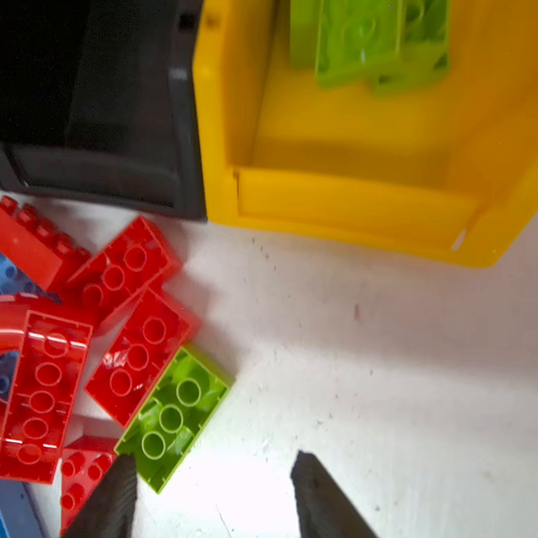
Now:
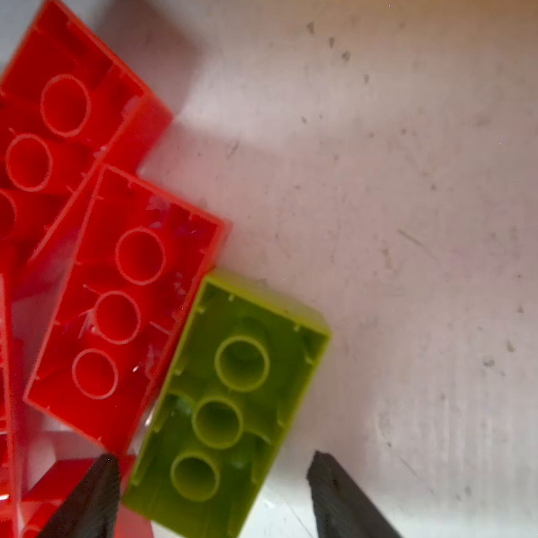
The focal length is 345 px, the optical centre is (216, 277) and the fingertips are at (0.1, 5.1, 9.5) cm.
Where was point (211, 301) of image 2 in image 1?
[181, 358]
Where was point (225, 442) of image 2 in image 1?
[172, 430]
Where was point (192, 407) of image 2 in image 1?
[160, 409]
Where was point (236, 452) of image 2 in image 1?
[176, 436]
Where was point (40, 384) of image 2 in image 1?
[92, 382]
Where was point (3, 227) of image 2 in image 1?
[94, 302]
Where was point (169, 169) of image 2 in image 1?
[176, 289]
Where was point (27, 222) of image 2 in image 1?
[106, 303]
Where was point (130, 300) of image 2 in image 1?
[145, 350]
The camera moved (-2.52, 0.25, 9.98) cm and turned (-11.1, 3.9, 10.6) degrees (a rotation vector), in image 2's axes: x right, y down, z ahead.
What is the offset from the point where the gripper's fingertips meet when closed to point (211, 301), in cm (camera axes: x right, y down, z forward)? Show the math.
Match in image 1: (181, 358)
Lens distortion: small, but non-square pixels can throw off triangulation
Depth ≈ 9.1 cm
Right of the camera = (x − centre x) × depth / focal length = (211 − 216) × 9.1 / 345 = -0.1 cm
Down from the camera = (y − centre y) × depth / focal length = (301 − 277) × 9.1 / 345 = 0.6 cm
Offset = (right, down, depth) − fingertips = (-0.1, 0.6, 9.1) − (0.1, 5.1, 9.5) = (-0.2, -4.5, -0.4) cm
Would closing now pinch that exact spot? no
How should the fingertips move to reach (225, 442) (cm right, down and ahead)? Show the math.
Match in image 1: (172, 430)
Lens distortion: small, but non-square pixels can throw off triangulation
Depth ≈ 9.1 cm
Right of the camera ≈ 0.2 cm
Down from the camera ≈ 4.0 cm
Offset = (right, down, depth) − fingertips = (0.2, 4.0, 9.1) − (0.1, 5.1, 9.5) = (0.1, -1.1, -0.4) cm
Would closing now pinch that exact spot? maybe
